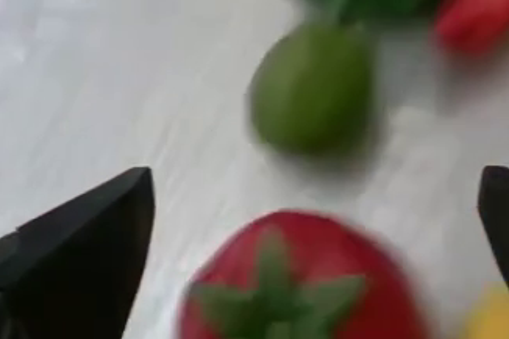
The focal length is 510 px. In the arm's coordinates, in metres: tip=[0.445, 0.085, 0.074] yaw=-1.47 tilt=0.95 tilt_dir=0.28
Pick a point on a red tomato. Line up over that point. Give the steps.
Red tomato: pixel (289, 306)
Going straight down, the gripper lands at: (334, 231)
Error right in the image ≈ -0.011 m
Error up in the image ≈ -0.019 m
Image right, in the arm's axes = (cos(yaw), sin(yaw)) = (cos(-1.47), sin(-1.47)) = (0.101, -0.995)
Image up, in the arm's axes = (-sin(yaw), cos(yaw)) = (0.995, 0.101)
Move = error right · image right + error up · image up = -0.011 · (0.101, -0.995) + (-0.019) · (0.995, 0.101) = (-0.020, 0.009) m
Target = tip + move = (0.445, 0.085) + (-0.020, 0.009) = (0.425, 0.094) m
Length of the move = √((-0.020)² + 0.009²) = 0.022 m
Lined up before the move (within 0.02 m)? 0.022 ≥ 0.02, so no
